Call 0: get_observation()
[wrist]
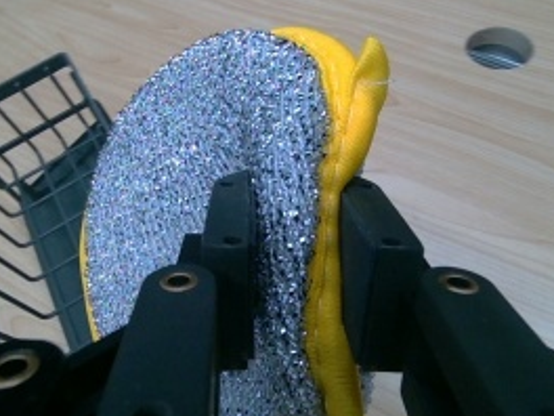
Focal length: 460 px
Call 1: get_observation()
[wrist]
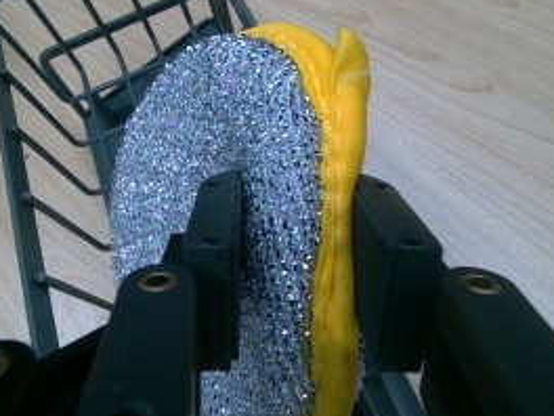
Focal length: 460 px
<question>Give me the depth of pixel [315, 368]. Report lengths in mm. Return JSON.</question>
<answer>{"value_mm": 88}</answer>
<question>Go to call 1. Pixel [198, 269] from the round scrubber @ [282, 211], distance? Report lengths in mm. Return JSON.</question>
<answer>{"value_mm": 24}</answer>
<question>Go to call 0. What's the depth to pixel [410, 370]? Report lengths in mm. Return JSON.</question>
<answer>{"value_mm": 77}</answer>
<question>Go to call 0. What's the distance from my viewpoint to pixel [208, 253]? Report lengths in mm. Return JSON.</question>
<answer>{"value_mm": 76}</answer>
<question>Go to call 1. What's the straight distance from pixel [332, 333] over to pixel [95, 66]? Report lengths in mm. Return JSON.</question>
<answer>{"value_mm": 257}</answer>
